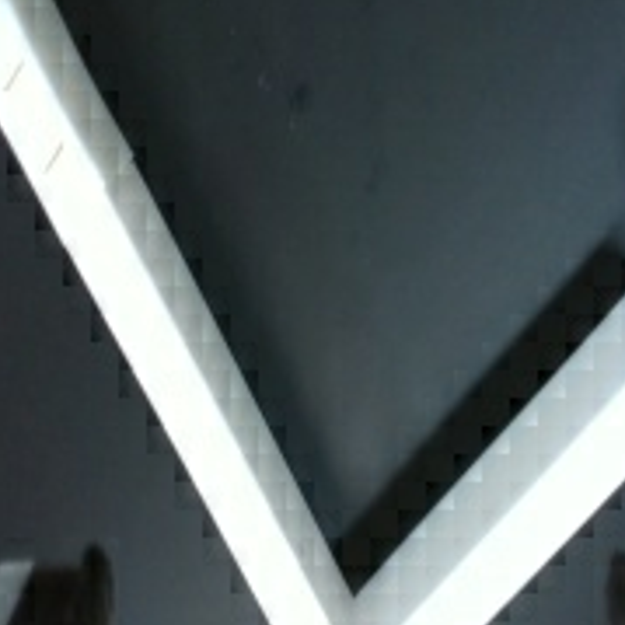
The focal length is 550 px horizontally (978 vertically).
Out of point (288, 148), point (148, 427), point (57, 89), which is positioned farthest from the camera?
point (148, 427)

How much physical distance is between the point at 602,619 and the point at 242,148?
0.208 metres

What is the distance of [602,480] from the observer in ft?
0.698

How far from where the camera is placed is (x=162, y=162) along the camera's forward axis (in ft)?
0.738

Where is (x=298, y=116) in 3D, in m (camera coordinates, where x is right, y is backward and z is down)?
(-0.006, -0.220, -0.044)

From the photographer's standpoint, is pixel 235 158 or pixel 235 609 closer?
pixel 235 158

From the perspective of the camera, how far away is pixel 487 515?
0.224 meters

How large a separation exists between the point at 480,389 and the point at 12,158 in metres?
0.203

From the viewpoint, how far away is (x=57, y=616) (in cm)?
7.2

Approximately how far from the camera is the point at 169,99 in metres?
0.220

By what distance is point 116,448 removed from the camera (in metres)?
0.252

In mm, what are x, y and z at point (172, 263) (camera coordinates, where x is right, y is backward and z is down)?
(-56, -221, -11)

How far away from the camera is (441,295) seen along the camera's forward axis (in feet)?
0.763

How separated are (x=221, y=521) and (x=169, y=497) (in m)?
0.045

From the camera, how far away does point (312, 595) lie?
0.748ft

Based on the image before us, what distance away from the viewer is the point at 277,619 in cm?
23.0

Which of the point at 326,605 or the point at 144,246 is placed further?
the point at 326,605

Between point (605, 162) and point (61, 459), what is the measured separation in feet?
0.803

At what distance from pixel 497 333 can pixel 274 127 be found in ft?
0.350

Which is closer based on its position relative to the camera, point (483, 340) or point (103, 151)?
point (103, 151)

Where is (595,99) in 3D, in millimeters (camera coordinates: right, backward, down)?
(111, -216, -47)

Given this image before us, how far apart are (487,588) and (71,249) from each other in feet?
0.580

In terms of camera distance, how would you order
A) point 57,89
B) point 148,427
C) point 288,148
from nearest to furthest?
point 57,89
point 288,148
point 148,427
